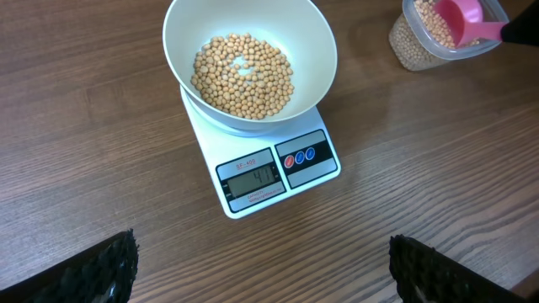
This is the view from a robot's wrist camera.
Weighing the pink scoop against the white bowl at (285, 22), the one closer to the hand is the white bowl.
Distance from the fingertips to the scale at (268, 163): 22.1 centimetres.
